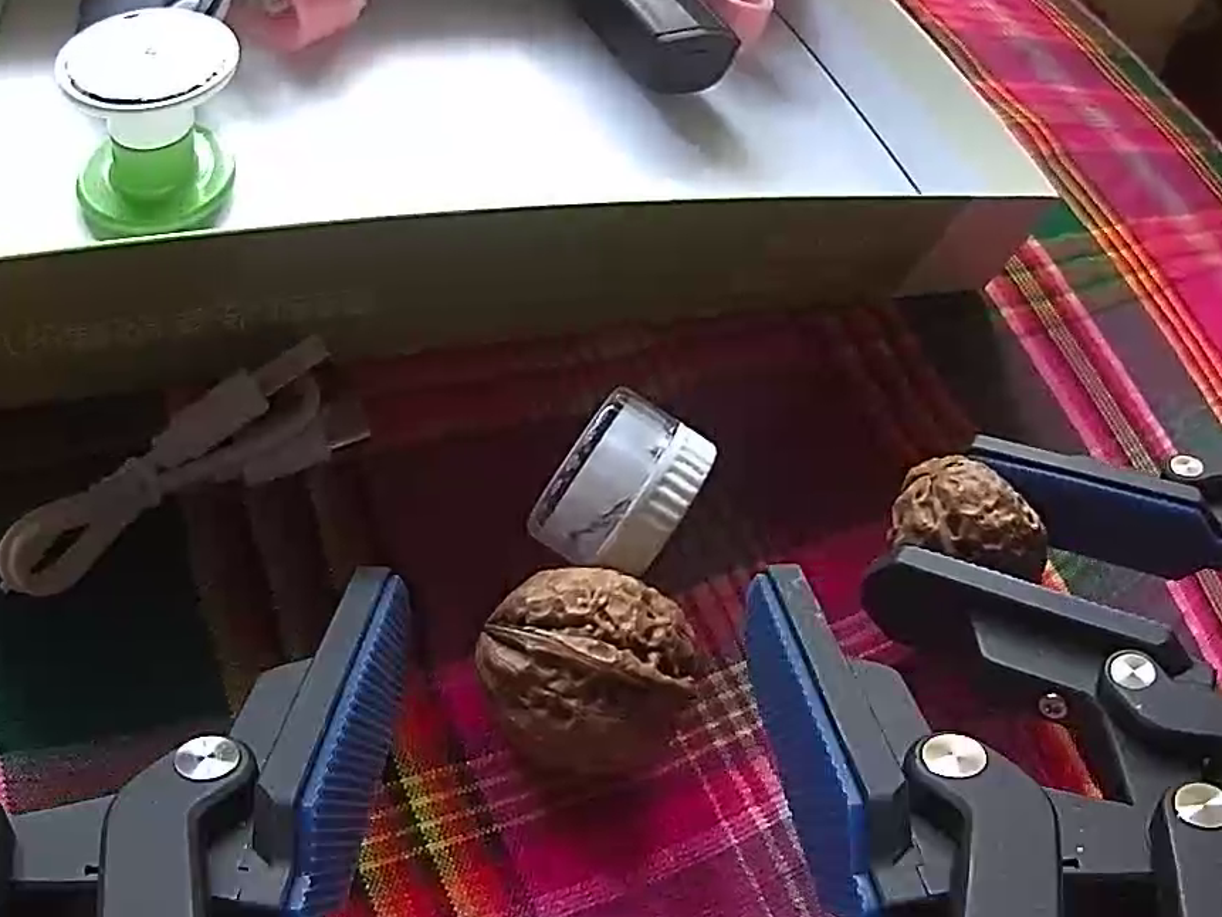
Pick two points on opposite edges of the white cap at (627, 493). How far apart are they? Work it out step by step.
True size: about 1.9 cm
Opposite edges: (567, 455), (678, 527)
Size in pixels = sqrt((678 - 567)^2 + (527 - 455)^2) = 132 px
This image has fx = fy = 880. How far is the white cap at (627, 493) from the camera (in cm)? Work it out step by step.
Distance from the camera = focal length * true size / size in pixels = 880 * 1.9 / 132 = 12.7 cm
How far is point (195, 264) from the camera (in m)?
0.115
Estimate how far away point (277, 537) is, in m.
0.129
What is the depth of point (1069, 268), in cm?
23.6
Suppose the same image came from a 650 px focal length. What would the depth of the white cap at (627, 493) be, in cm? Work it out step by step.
Distance from the camera = focal length * true size / size in pixels = 650 * 1.9 / 132 = 9.4 cm
